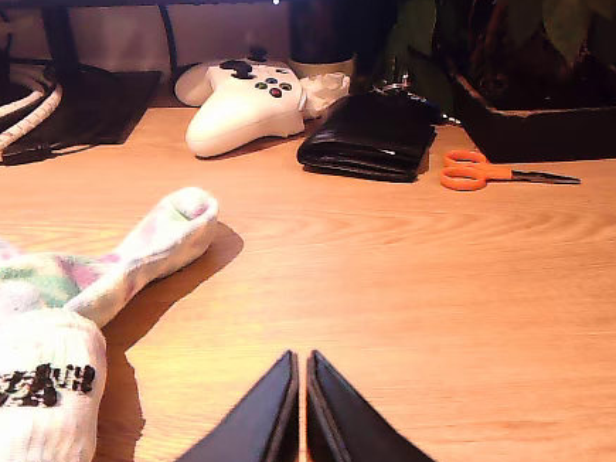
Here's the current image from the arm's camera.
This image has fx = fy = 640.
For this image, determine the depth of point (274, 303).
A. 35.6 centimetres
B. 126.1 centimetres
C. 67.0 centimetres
A.
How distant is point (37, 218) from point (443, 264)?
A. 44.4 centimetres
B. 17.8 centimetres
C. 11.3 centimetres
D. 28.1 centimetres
D.
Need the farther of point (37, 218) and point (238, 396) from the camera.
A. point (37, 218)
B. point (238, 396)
A.
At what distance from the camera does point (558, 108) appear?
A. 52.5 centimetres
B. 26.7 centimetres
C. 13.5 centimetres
A.
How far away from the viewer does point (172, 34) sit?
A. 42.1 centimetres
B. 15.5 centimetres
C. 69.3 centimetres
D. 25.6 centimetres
C.
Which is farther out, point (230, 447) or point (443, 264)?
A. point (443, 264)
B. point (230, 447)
A.
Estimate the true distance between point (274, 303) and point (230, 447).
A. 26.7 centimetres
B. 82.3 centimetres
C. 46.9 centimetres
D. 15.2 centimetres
A.
